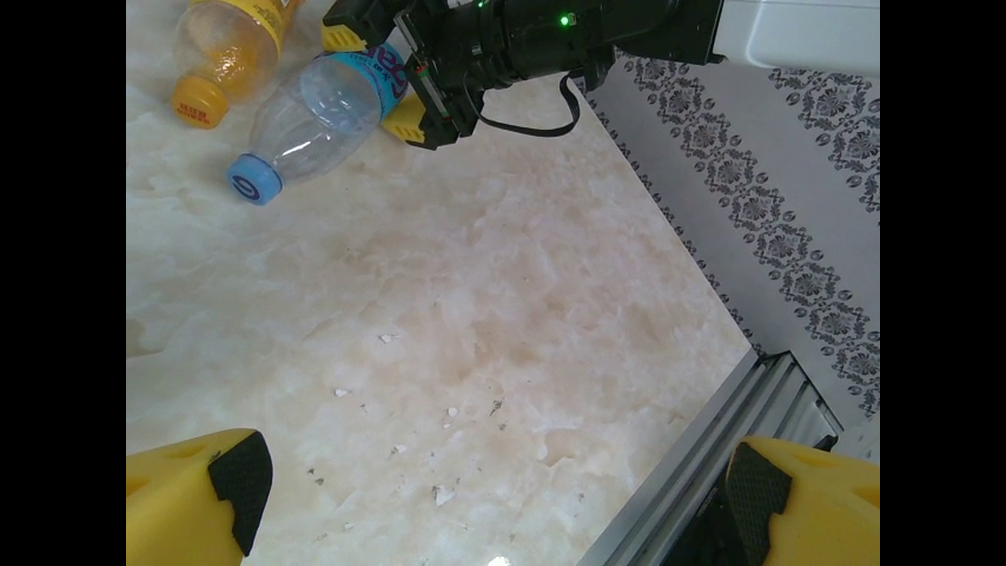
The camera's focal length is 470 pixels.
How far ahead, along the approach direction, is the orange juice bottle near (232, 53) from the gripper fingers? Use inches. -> 11.5 in
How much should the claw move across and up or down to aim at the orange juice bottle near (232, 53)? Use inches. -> 7.4 in left and 3.1 in up
